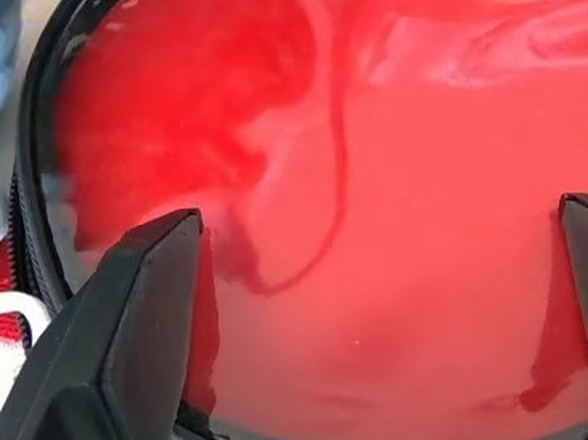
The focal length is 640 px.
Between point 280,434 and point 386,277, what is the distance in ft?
0.120

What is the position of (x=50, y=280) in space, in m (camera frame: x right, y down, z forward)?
(-0.052, 0.013, 0.141)

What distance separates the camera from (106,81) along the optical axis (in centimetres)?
16.9

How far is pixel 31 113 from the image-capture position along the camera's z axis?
16.5 cm

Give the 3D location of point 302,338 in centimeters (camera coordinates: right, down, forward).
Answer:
(0.2, 2.3, 12.6)

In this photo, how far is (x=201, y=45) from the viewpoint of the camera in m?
0.168

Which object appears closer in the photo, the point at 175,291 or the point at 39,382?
the point at 39,382

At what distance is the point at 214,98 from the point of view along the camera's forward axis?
159 mm

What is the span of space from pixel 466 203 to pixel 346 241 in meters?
0.027

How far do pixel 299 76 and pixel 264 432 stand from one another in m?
0.084

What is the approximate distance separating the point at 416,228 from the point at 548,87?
0.157ft

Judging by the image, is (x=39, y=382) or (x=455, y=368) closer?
(x=39, y=382)

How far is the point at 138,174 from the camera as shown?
0.153 metres

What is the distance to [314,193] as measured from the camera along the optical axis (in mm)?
141

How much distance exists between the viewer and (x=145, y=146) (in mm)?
156

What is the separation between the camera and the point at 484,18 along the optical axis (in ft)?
0.504
